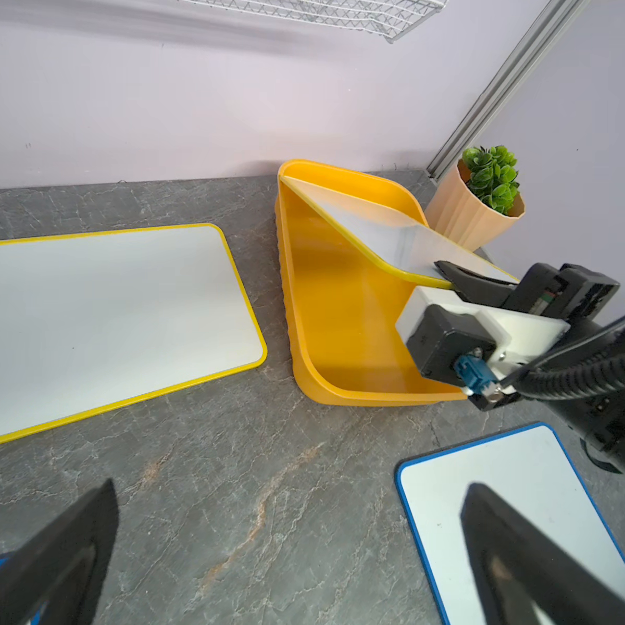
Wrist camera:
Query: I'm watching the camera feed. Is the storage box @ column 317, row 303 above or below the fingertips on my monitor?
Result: In the photo, the storage box @ column 317, row 303 is above the fingertips.
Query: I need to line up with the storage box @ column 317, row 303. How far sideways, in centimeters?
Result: 5.3 cm right, roughly.
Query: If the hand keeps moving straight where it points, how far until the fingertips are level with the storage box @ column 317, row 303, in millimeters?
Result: Something like 382 mm.
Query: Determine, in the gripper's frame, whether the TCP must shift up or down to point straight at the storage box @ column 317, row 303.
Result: Go down.
